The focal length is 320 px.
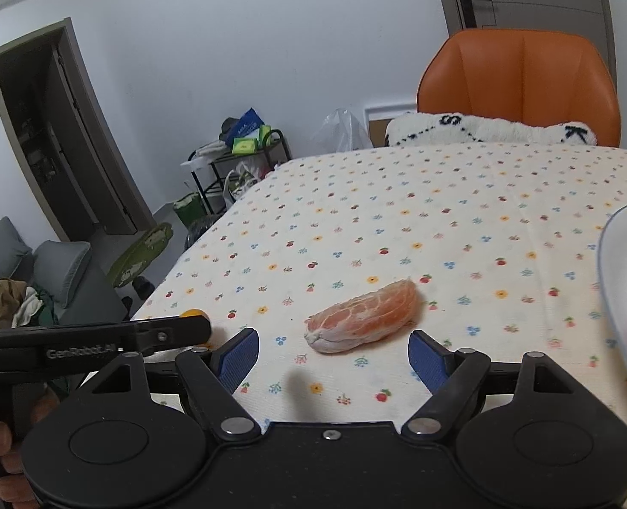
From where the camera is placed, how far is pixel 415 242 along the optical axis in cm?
24.1

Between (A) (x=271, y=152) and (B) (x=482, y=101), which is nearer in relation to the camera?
(B) (x=482, y=101)

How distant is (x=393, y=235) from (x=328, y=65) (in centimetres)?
154.6

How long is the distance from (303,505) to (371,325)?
136 mm

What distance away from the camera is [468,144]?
36.5cm

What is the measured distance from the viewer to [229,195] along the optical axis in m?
1.764

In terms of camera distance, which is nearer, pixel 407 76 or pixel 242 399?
pixel 242 399

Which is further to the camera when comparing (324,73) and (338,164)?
(324,73)

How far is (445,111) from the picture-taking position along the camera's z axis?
64.0cm

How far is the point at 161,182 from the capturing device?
2453 millimetres

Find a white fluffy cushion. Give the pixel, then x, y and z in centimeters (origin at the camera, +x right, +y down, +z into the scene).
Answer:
(489, 130), at (35.3, -25.4, 54.1)

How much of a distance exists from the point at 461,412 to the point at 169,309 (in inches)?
10.36

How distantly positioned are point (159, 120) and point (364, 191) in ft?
7.539

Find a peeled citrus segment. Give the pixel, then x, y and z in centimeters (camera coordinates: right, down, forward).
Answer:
(363, 316), at (2.7, 3.3, 17.0)

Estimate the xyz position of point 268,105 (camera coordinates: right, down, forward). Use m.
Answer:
(-0.276, -0.877, 1.721)

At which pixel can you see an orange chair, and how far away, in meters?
(521, 83), 0.529 meters

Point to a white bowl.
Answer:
(617, 275)

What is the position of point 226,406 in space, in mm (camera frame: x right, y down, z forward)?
(-20, 34, 63)

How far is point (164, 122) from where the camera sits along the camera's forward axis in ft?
6.707

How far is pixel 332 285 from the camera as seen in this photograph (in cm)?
23.0

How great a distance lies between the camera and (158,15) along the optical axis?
4.831 feet
